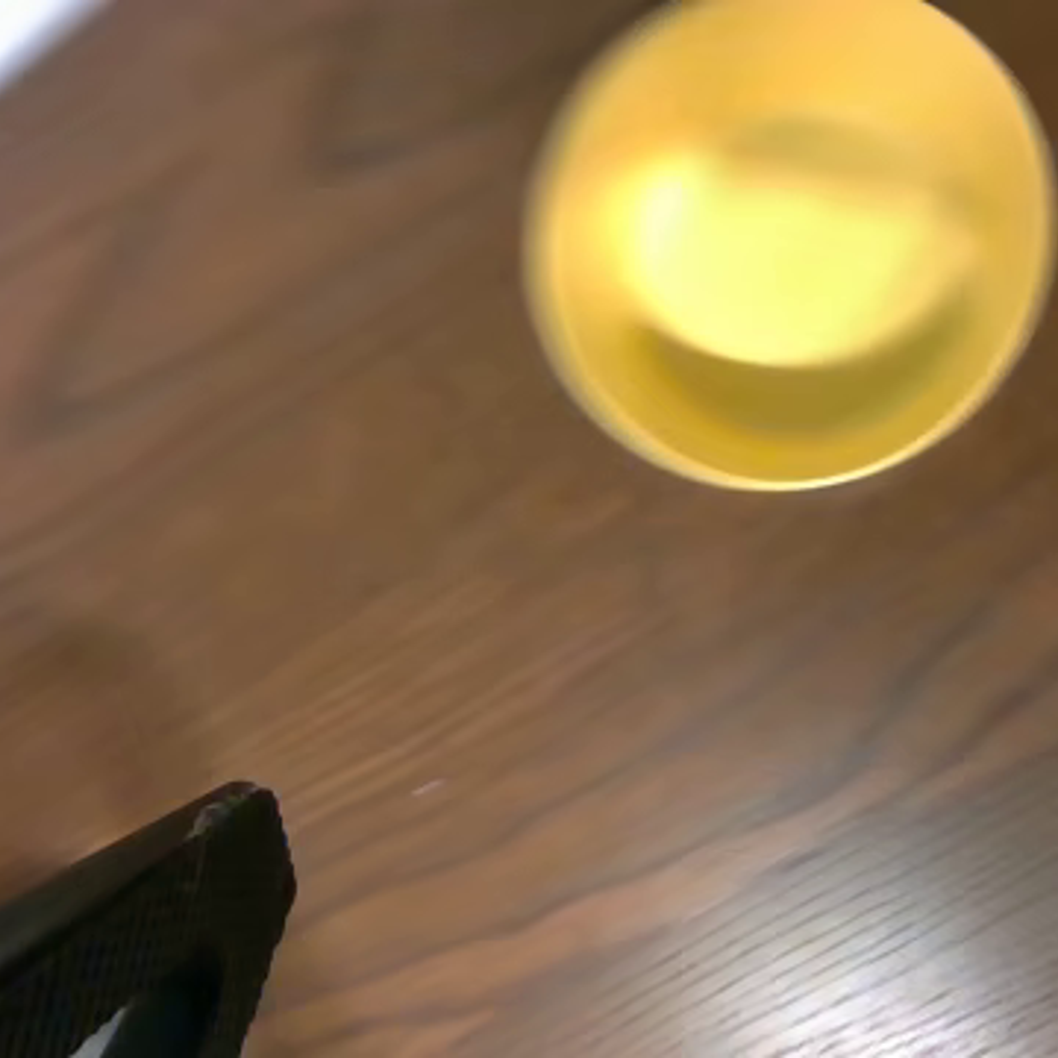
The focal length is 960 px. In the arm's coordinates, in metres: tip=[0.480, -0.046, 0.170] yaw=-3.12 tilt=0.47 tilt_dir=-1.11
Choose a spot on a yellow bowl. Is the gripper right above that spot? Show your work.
Yellow bowl: at (789, 216)
Where the gripper would land: (811, 648)
Offset right in the picture ≈ -0.006 m
Offset up in the picture ≈ 0.119 m
Picture right, in the arm's axes = (cos(yaw), sin(yaw)) = (cos(-3.12), sin(-3.12)) = (-1.000, -0.022)
Picture up, in the arm's axes = (-sin(yaw), cos(yaw)) = (0.022, -1.000)
Move = offset right · picture right + offset up · picture up = -0.006 · (-1.000, -0.022) + 0.119 · (0.022, -1.000) = (0.009, -0.119) m
Target = tip + move = (0.480, -0.046) + (0.009, -0.119) = (0.489, -0.165) m
Distance to move = √(0.009² + (-0.119)²) = 0.119 m
Lined up (within 0.02 m)? 0.119 ≥ 0.02, so no
